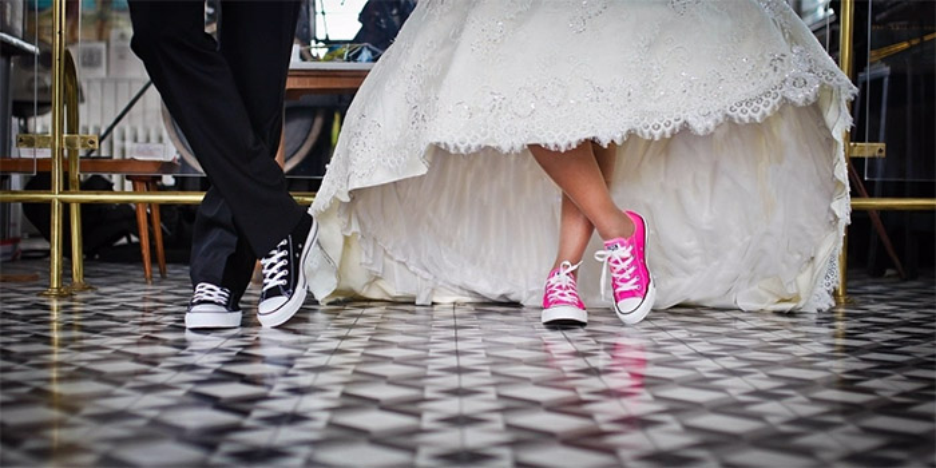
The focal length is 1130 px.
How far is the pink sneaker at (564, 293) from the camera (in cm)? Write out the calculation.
Edge pixels: (564, 261), (564, 325)
True span across the view ≈ 12.6 cm
Span in pixels = 325 − 261 = 64 px
Depth = focal length × true span ÷ span in pixels = 1130 × 12.6 ÷ 64 = 222.5 cm
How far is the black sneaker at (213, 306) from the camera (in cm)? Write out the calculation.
Edge pixels: (184, 316), (242, 315)
True span across the view ≈ 10.8 cm
Span in pixels = √((242 − 184)² + (316 − 315)²) = 58 px
Depth = focal length × true span ÷ span in pixels = 1130 × 10.8 ÷ 58 = 210.4 cm
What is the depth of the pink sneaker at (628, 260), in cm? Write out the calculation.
Edge pixels: (624, 211), (636, 324)
True span across the view ≈ 22.7 cm
Span in pixels = √((636 − 624)² + (324 − 211)²) = 114 px
Depth = focal length × true span ÷ span in pixels = 1130 × 22.7 ÷ 114 = 225.0 cm
